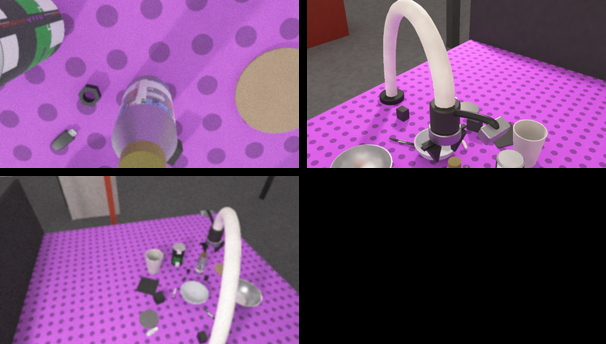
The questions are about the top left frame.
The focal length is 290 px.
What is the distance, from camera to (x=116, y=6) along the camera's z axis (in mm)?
266

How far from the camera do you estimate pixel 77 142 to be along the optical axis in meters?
0.310

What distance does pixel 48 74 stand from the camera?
28.7cm

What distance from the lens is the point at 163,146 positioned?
18.5 cm

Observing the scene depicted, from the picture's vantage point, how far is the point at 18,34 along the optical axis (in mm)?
180

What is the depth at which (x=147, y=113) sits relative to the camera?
0.197 metres

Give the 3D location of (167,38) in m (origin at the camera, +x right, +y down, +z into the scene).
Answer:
(0.017, -0.043, 0.274)

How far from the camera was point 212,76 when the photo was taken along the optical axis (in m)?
0.284

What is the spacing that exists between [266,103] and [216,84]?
5.5 centimetres

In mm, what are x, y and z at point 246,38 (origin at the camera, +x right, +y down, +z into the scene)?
(93, -43, 272)

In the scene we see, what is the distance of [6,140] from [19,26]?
0.577 ft

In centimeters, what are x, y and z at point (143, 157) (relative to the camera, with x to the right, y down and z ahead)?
(-0.3, 4.3, 16.6)

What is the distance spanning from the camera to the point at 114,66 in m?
0.283

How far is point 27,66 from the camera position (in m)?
0.207

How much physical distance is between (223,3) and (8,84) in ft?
0.737
